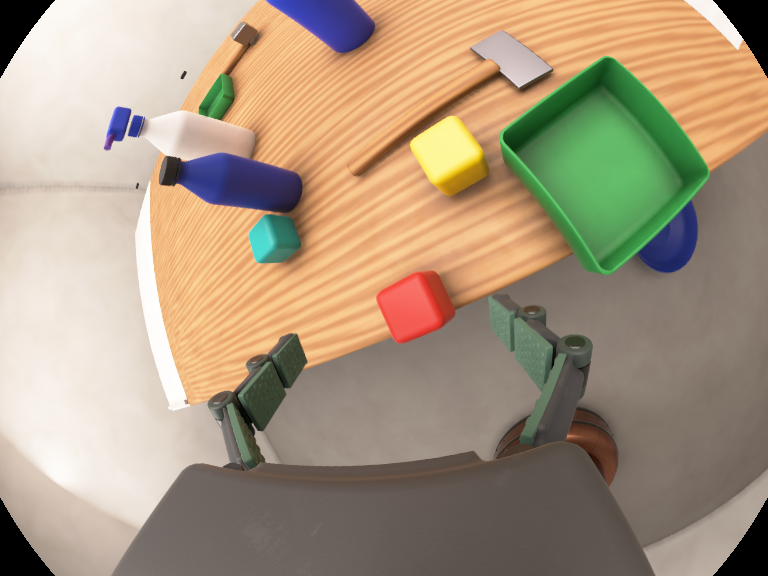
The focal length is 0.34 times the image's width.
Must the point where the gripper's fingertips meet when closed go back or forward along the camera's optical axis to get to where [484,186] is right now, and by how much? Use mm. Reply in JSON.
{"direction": "forward", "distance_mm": 47}

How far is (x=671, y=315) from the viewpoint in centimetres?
53.9

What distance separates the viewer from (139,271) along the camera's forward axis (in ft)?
3.232

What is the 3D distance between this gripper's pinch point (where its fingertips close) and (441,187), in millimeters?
122

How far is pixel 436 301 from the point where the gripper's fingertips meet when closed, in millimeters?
54

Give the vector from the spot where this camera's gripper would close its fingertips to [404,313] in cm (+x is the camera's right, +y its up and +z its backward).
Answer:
(1.1, 1.0, -4.3)

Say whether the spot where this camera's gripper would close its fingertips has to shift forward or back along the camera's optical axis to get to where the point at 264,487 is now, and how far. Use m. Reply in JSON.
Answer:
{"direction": "back", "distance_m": 0.130}

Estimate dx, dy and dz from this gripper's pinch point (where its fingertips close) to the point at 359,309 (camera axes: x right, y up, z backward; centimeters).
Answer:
(-3.3, 0.7, -12.4)

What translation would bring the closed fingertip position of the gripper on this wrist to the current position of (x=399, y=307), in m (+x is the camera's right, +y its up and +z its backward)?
(0.007, 0.015, -0.044)

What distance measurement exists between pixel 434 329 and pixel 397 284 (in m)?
0.047

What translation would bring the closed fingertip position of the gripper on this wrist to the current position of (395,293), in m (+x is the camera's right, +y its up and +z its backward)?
(0.004, 0.026, -0.045)

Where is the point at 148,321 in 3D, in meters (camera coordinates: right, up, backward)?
(-1.163, -0.165, -0.928)

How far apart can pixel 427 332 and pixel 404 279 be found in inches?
1.82

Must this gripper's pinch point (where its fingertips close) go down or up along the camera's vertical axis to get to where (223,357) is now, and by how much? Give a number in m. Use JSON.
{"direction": "down", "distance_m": 0.118}

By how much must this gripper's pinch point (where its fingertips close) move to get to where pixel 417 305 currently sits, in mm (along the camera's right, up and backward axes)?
(20, 17, -37)

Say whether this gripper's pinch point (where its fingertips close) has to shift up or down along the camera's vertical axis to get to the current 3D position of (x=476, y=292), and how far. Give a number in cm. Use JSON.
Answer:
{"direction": "up", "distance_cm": 2.6}

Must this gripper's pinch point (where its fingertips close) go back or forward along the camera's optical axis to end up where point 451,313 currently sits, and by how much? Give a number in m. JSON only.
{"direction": "forward", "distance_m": 0.053}

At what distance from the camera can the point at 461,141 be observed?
0.173 meters

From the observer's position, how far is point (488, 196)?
0.214 metres

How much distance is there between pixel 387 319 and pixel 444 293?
55mm
